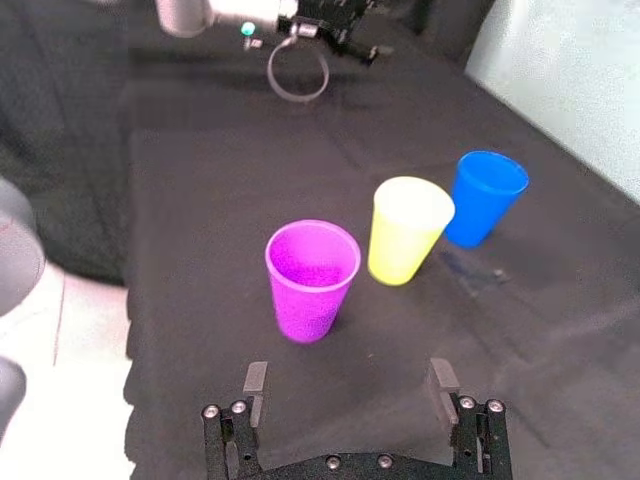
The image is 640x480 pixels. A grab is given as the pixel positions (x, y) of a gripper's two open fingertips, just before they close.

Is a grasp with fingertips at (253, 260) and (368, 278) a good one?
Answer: Yes

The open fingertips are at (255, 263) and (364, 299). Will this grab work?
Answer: Yes

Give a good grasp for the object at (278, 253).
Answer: [[251, 272], [366, 289]]

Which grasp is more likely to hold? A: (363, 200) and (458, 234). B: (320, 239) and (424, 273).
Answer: A

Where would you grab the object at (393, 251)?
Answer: [[357, 214], [452, 247]]

